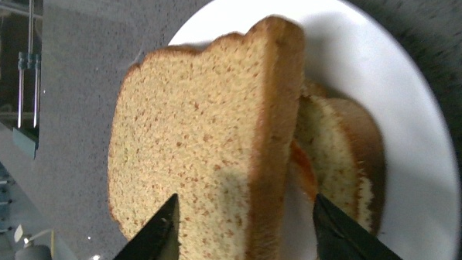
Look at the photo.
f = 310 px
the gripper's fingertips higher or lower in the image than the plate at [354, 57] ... Lower.
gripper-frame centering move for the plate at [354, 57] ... Right by 5cm / up by 4cm.
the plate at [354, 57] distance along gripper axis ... 4cm.
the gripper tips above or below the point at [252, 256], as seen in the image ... Above.
